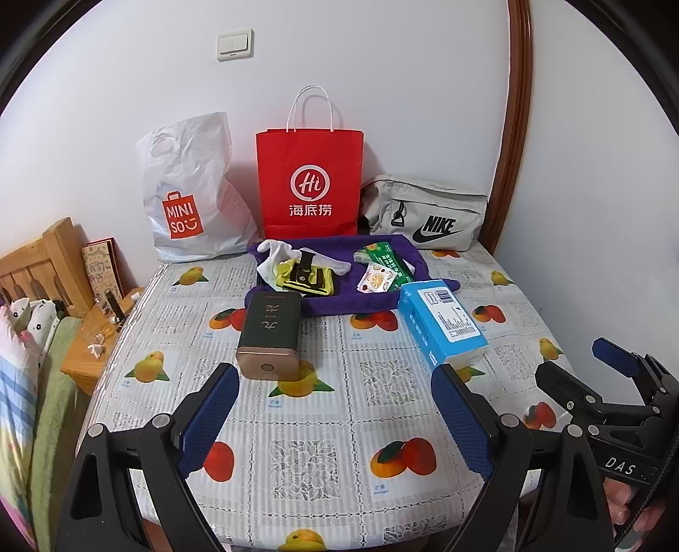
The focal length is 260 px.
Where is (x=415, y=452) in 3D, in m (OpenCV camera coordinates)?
(0.101, 0.196, 0.273)

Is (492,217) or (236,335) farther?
(492,217)

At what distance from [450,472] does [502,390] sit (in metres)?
0.166

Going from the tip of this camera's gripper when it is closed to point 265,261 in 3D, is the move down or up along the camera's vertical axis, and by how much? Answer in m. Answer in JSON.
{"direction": "up", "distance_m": 0.099}

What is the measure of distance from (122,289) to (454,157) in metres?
1.162

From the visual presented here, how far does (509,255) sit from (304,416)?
806 millimetres

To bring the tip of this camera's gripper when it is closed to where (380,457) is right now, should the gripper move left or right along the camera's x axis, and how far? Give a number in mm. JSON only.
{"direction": "right", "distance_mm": 55}

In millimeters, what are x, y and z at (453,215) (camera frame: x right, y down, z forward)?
(303, -203, 599)

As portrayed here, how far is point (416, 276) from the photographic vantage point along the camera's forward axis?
51.7cm

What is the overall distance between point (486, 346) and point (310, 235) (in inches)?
17.91

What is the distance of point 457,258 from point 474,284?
0.111m

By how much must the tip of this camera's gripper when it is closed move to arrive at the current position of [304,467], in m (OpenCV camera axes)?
(-0.036, 0.166, 0.124)

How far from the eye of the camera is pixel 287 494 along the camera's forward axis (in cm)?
22.7

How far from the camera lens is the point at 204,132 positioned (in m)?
0.371

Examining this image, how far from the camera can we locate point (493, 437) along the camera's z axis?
0.206 ft

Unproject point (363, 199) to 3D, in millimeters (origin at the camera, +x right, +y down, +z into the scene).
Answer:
(73, -249, 646)

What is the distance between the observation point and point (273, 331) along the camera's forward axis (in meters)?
0.334

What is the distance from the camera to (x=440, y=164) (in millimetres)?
652

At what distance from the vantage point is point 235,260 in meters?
0.566

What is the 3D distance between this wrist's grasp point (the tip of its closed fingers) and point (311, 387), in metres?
0.234

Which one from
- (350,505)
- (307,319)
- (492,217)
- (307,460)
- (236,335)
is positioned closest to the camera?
(350,505)

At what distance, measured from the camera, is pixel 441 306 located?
39.6 centimetres

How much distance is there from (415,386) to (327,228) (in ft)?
1.352

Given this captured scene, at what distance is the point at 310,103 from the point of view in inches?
20.20

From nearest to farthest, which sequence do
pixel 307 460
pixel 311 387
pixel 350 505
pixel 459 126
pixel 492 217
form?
pixel 350 505
pixel 307 460
pixel 311 387
pixel 459 126
pixel 492 217

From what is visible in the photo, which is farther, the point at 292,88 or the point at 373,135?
the point at 373,135

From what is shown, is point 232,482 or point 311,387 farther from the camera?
point 311,387
